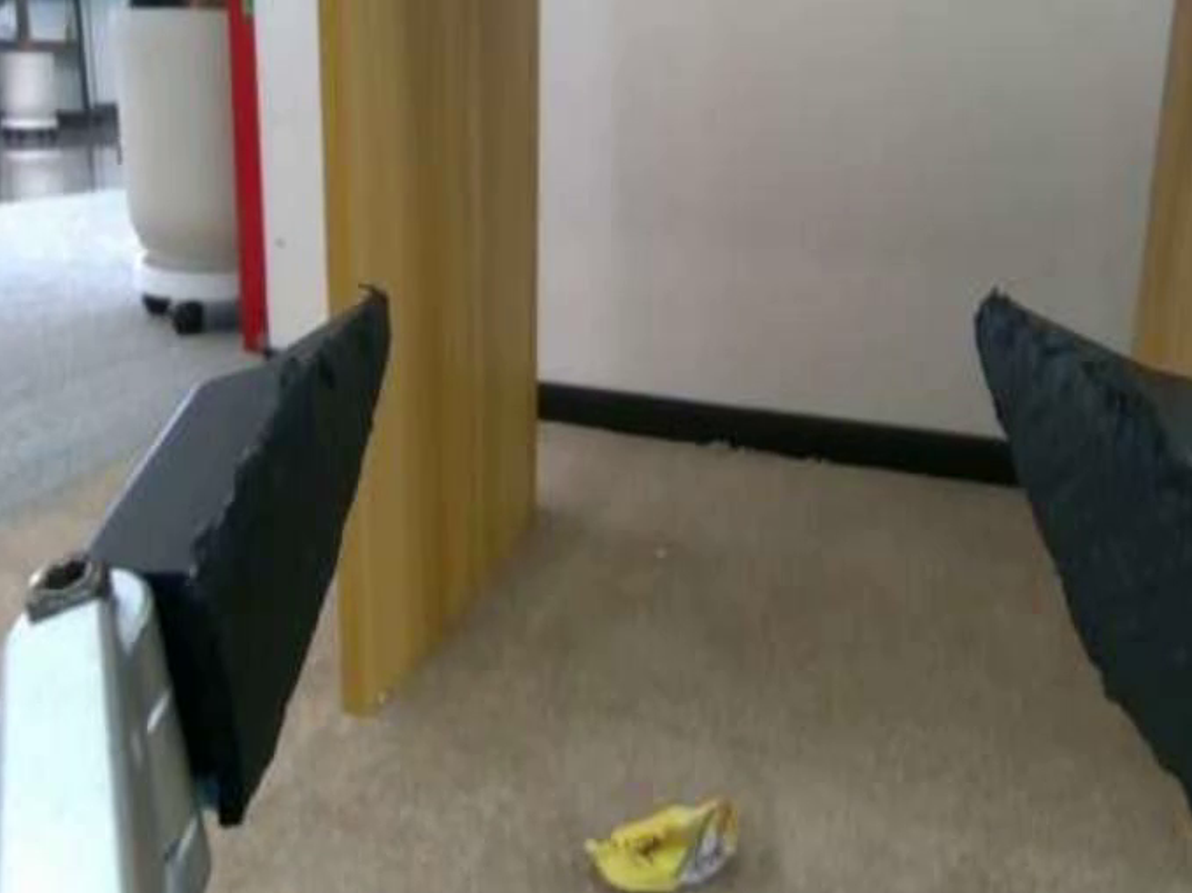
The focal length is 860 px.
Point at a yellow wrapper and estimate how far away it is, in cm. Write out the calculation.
Position in the image: (664, 844)
Edge pixels: (600, 879), (737, 820)
Size in the image = sqrt((737 - 600)**2 + (879 - 820)**2) = 149 px
Physical size ~ 11.1 cm
Distance = focal length * physical size / size in the image = 860 * 11.1 / 149 = 64.1 cm
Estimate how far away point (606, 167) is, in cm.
134.2
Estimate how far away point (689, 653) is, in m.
0.86
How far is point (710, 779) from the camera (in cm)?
71.6
